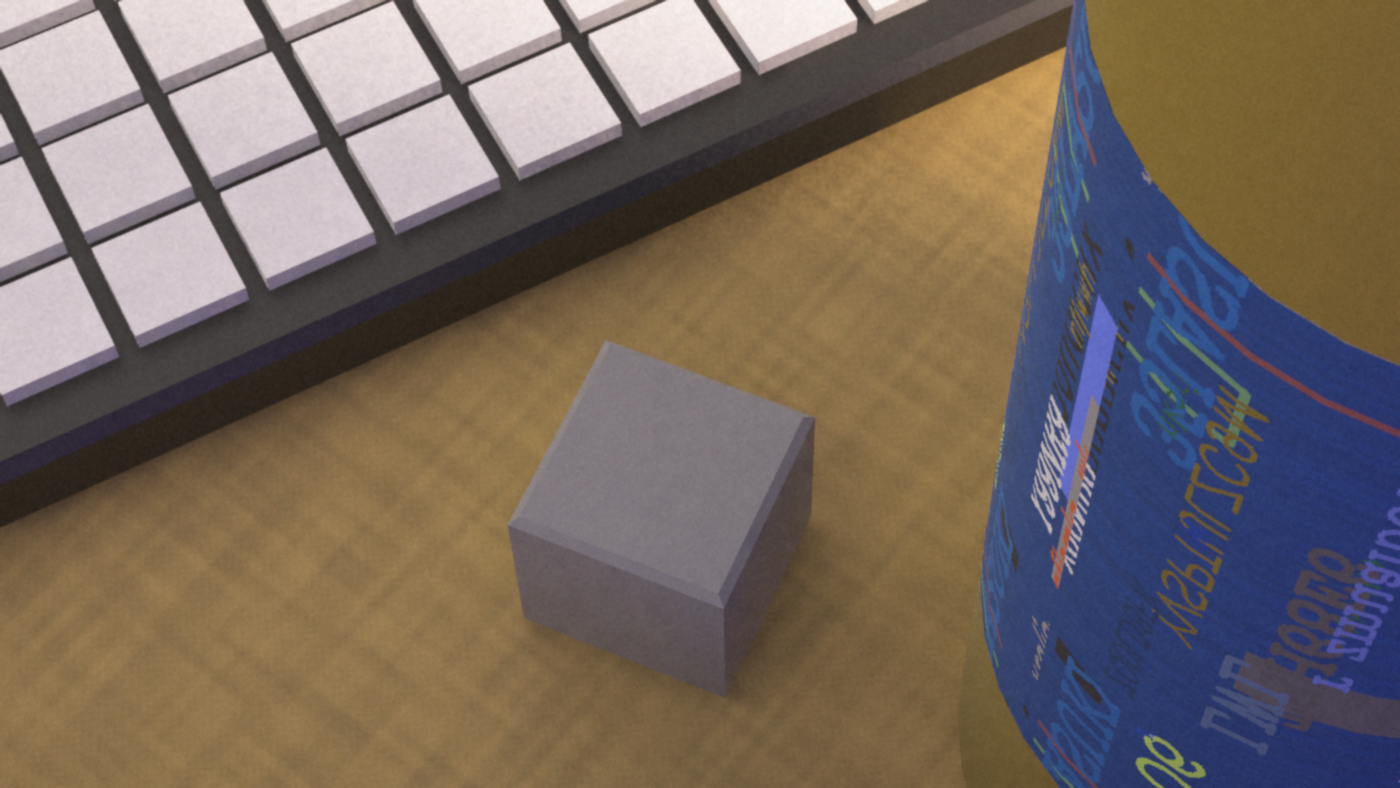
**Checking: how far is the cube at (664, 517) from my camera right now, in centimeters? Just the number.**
32.6

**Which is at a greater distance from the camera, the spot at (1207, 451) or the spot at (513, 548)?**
spot at (513, 548)

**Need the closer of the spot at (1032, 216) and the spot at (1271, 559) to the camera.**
spot at (1271, 559)

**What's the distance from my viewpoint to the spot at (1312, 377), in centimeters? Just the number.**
20.2

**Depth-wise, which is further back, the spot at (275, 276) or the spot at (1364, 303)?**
spot at (275, 276)

